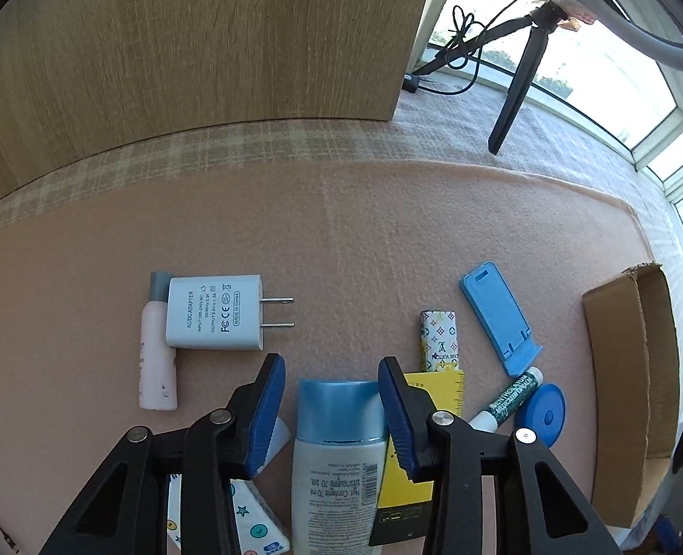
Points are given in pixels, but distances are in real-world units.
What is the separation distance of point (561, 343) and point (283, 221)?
23.2 cm

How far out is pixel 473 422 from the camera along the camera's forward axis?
0.139 m

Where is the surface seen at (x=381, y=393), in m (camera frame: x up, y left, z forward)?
(-0.048, -0.017, 0.111)

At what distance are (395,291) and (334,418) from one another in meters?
0.083

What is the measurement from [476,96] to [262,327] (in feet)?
1.223

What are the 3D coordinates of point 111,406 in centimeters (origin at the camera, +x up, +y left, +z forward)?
(-7.2, 12.9, 11.1)

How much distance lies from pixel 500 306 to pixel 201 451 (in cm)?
18.5

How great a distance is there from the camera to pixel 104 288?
0.436 feet

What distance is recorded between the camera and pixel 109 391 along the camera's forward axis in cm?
11.4

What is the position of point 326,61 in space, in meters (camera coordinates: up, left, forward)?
(0.157, 0.009, 0.166)

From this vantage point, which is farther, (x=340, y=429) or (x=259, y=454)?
(x=340, y=429)

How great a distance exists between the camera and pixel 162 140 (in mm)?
179

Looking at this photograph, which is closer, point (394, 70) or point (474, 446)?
point (474, 446)

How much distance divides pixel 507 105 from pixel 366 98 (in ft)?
0.481

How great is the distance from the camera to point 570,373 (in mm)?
173

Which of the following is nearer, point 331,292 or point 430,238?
point 331,292

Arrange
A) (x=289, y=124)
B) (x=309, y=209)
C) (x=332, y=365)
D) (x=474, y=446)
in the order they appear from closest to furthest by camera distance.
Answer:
(x=474, y=446), (x=332, y=365), (x=309, y=209), (x=289, y=124)

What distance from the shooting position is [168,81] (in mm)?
142

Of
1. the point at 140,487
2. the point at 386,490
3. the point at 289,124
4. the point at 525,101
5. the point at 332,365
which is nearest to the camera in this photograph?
the point at 140,487

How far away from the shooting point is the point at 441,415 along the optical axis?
76 mm

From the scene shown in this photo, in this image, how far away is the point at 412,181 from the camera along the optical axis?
0.658ft

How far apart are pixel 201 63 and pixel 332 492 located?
263 mm

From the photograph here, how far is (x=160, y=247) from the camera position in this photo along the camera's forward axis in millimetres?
150
